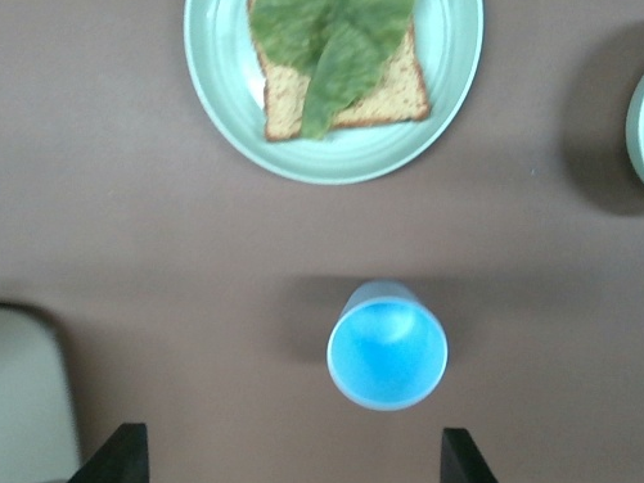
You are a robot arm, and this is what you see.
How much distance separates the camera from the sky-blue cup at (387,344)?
about 40.2 centimeters
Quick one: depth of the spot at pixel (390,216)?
about 38.2 centimeters
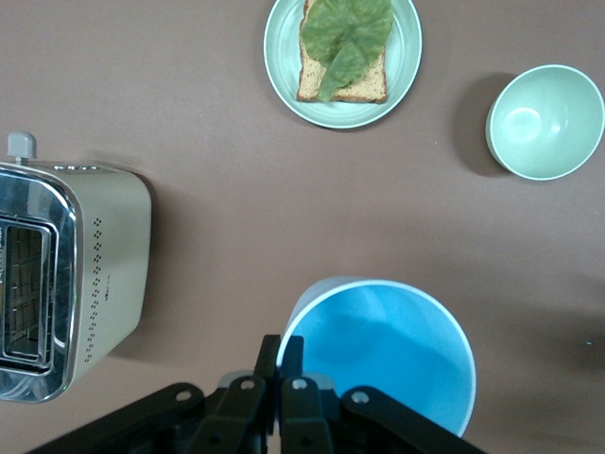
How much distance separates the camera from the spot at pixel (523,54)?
about 47.4 centimeters
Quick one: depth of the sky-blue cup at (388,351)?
about 20.1 centimeters
